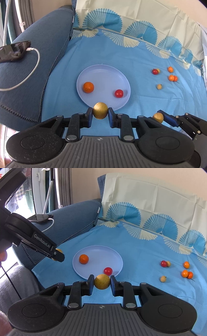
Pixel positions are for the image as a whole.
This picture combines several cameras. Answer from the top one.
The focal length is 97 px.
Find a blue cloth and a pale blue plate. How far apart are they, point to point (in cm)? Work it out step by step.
Blue cloth: at (142, 98), depth ≈ 35.4 cm
Pale blue plate: at (103, 76), depth ≈ 36.6 cm
Offset across the image ≈ 17.5 cm
Depth offset = 36.6 - 35.4 = 1.2 cm
Straight-line distance = √(offset across the image² + depth offset²) = √(17.5² + 1.2²) = 17.5 cm
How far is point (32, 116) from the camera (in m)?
0.19
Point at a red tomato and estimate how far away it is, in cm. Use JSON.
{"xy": [119, 93], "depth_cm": 32.2}
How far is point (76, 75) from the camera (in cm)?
35.3
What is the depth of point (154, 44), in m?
0.59
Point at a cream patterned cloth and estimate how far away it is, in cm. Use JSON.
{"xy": [142, 19], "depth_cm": 47.0}
